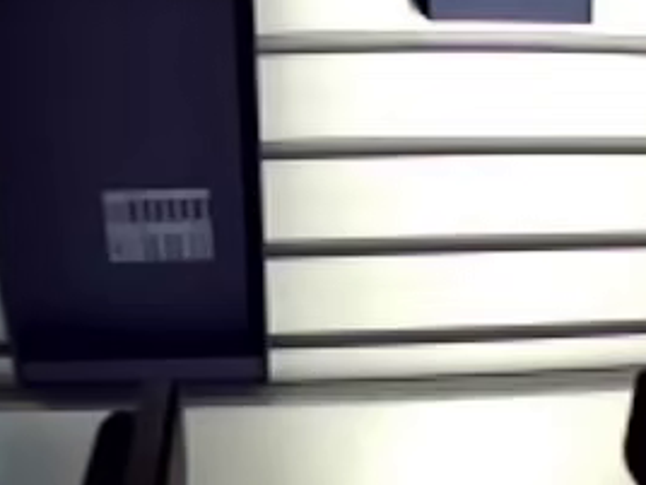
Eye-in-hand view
The flat black tray seen at (x=114, y=191) has a depth from the camera of 16.8 inches.
The vector from the slotted table seen at (x=533, y=191) to the flat black tray seen at (x=114, y=191) has a length of 7.9 inches.
The spot at (x=345, y=78) and the spot at (x=3, y=264) are 7.1 inches apart.
In the real scene, the spot at (x=478, y=109) and the spot at (x=594, y=310) are separated by 5.0 inches, point to point.
Along the camera's viewing axis, the spot at (x=478, y=109) is 16.8 inches out.
Subtracting the depth of the spot at (x=3, y=264) from that of the spot at (x=343, y=445) gives 2.5 inches.
The camera sees the spot at (x=345, y=78) at a depth of 16.5 inches.
The camera sees the slotted table seen at (x=533, y=191) at a depth of 17.5 inches.
